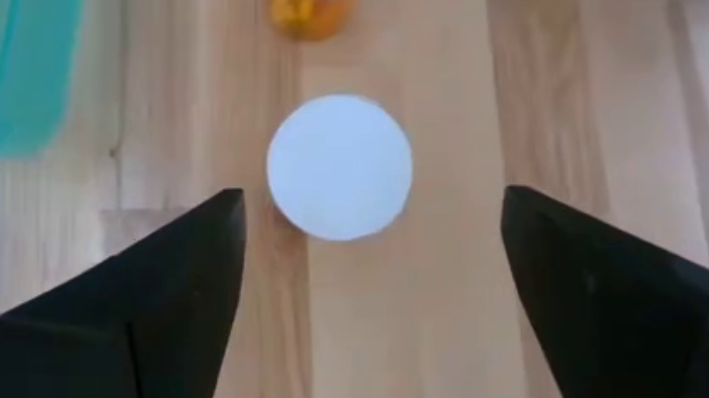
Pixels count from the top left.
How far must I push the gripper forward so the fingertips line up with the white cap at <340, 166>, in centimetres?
5.8cm.
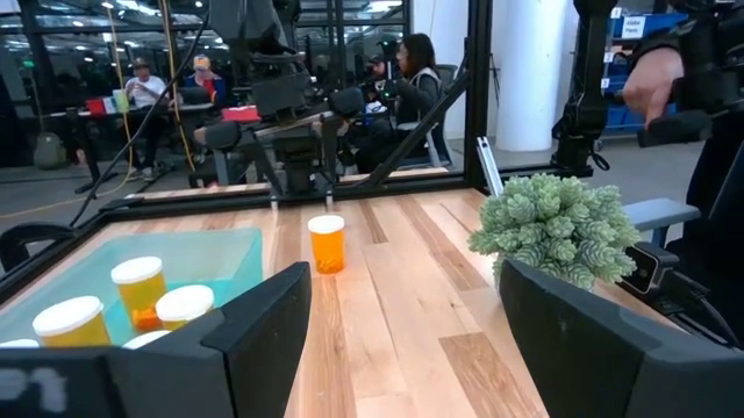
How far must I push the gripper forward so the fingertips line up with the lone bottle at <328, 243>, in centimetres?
33.6cm.
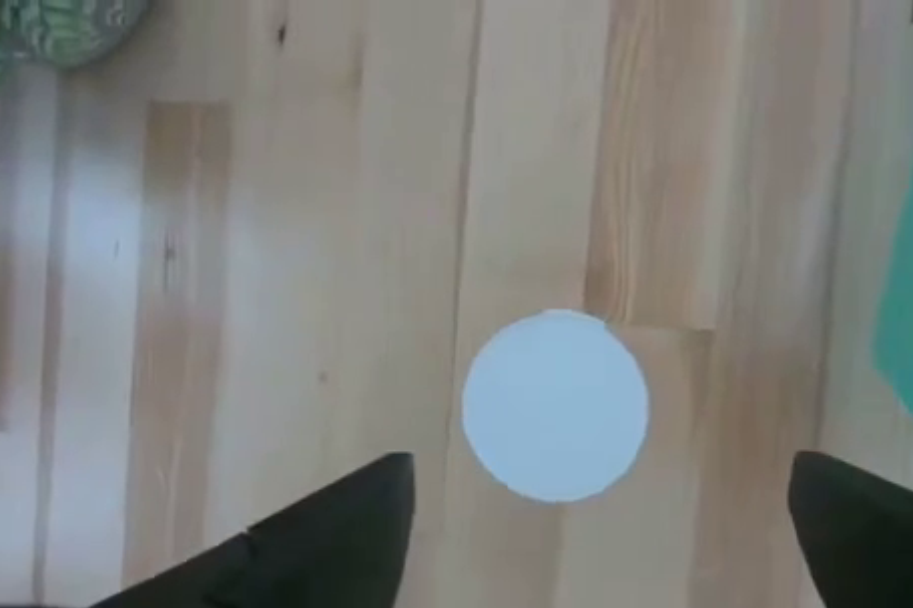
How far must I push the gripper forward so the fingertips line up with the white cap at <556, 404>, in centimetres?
5.0cm.
